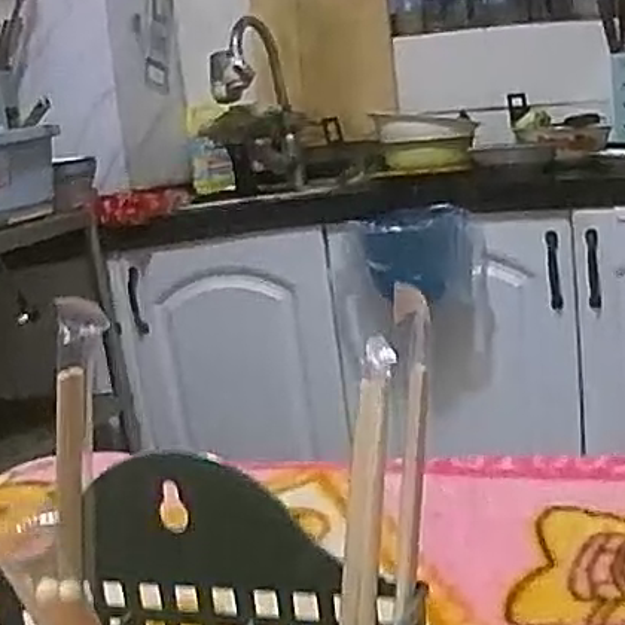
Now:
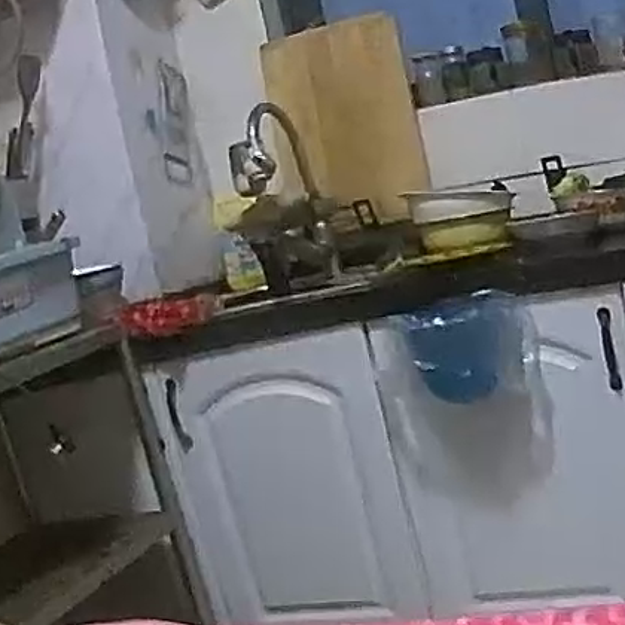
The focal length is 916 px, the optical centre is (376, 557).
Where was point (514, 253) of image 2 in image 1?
[472, 175]
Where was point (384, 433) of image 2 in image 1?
[332, 329]
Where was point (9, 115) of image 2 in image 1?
[1, 8]
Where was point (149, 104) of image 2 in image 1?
[136, 9]
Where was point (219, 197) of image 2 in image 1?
[193, 103]
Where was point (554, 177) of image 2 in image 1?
[517, 112]
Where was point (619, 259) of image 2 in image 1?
[571, 188]
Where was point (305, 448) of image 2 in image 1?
[256, 341]
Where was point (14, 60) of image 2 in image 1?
out of view
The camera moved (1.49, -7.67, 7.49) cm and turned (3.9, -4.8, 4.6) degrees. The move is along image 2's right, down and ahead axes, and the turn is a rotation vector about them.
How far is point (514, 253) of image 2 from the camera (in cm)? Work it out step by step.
Same point in image 1: (472, 175)
Lens distortion: too large to triangulate
Estimated depth ≈ 133.7 cm
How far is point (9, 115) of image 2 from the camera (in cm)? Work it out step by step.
Same point in image 1: (1, 8)
Lens distortion: too large to triangulate
Estimated depth ≈ 165.4 cm
